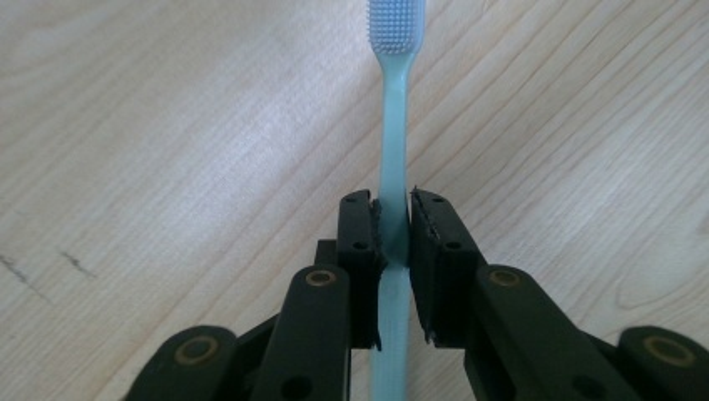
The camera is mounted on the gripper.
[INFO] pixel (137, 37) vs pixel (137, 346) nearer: Pixel (137, 37).
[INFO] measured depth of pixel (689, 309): 146 millimetres.
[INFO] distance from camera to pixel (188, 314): 149 millimetres.
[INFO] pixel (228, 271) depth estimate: 146 millimetres.
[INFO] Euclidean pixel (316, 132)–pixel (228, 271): 66 millimetres.
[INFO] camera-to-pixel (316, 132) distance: 136 millimetres.
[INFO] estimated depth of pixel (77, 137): 136 millimetres.
